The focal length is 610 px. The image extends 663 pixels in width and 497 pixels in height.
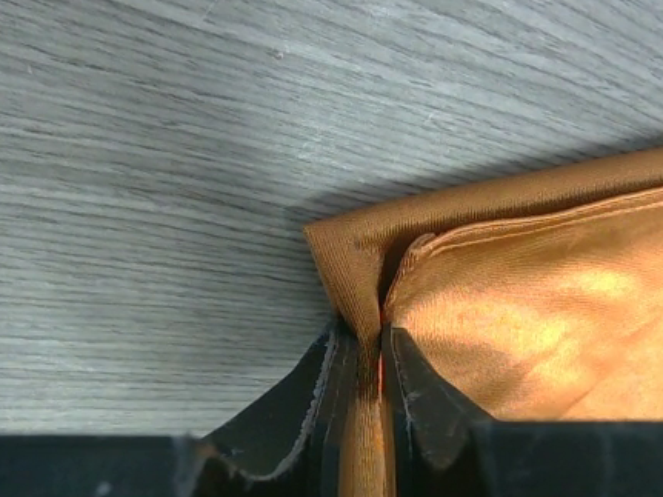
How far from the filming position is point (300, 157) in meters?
0.124

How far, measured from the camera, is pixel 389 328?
0.455ft

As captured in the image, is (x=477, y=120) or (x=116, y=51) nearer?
(x=116, y=51)

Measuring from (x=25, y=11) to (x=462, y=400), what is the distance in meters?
0.090

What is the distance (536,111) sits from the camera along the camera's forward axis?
139mm

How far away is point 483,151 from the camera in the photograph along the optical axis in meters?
0.140

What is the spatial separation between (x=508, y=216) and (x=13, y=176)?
107mm

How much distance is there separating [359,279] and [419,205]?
22mm

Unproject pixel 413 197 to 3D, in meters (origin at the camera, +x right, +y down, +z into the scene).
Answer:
(0.019, -0.012, 0.138)

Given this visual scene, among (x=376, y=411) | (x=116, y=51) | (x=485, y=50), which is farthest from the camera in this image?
(x=376, y=411)

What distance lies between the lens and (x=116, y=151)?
0.112 m

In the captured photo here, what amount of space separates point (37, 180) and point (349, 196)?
6.0 centimetres

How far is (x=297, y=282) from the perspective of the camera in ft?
0.458

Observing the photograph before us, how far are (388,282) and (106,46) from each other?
0.079 metres

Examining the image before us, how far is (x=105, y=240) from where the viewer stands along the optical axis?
4.69 inches

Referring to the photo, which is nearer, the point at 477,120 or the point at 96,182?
the point at 96,182

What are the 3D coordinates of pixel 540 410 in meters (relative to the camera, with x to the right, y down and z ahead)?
(0.071, 0.055, 0.199)

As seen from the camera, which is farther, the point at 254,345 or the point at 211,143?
the point at 254,345

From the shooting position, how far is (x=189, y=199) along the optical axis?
121 mm

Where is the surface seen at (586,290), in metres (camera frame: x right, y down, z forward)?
(0.076, 0.012, 0.174)

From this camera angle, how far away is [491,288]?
159 mm

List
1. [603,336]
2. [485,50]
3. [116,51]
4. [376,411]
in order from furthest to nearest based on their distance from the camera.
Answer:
[603,336]
[376,411]
[485,50]
[116,51]

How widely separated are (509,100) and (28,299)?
0.109 metres
